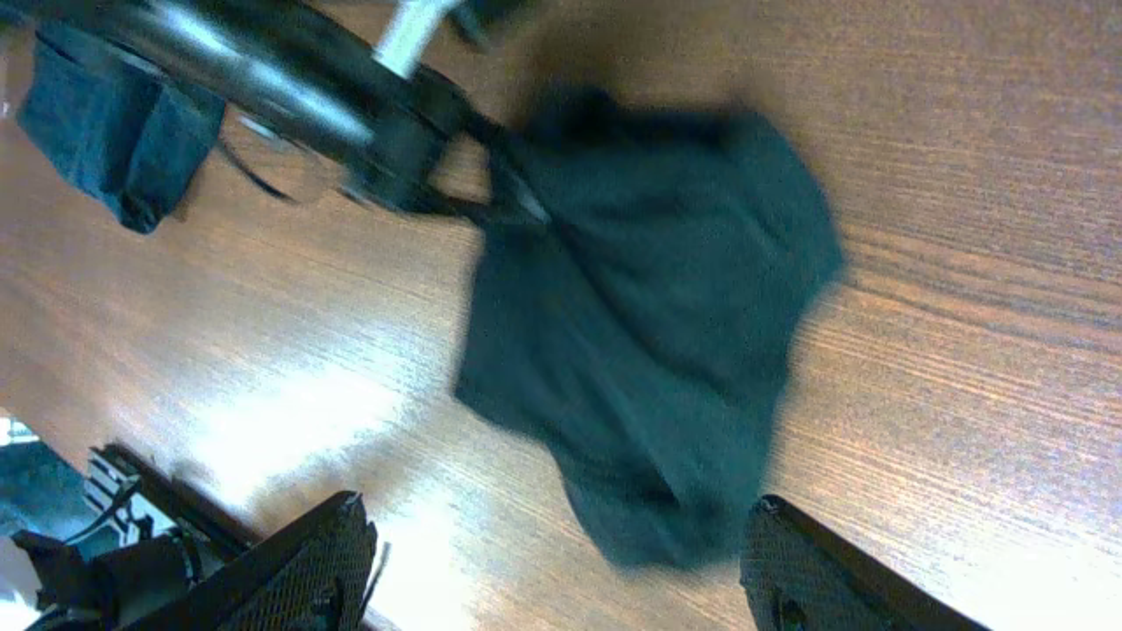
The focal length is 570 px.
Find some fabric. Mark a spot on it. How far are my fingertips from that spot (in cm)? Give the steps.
Where the fingertips would meet: at (554, 522), depth ≈ 9.5 cm
Fabric: at (640, 300), depth ≈ 30.7 cm
Ahead = object depth - fingertip depth = 30.7 - 9.5 = 21.2 cm
Right of the fingertips ≈ 4.6 cm
Down from the fingertips ≈ -4.2 cm
Straight-line distance = sqrt(ahead^2 + right^2 + down^2) = sqrt(21.2^2 + 4.6^2 + (-4.2)^2) = 22.1 cm
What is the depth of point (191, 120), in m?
0.48
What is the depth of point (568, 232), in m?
0.33
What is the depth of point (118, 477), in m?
0.55
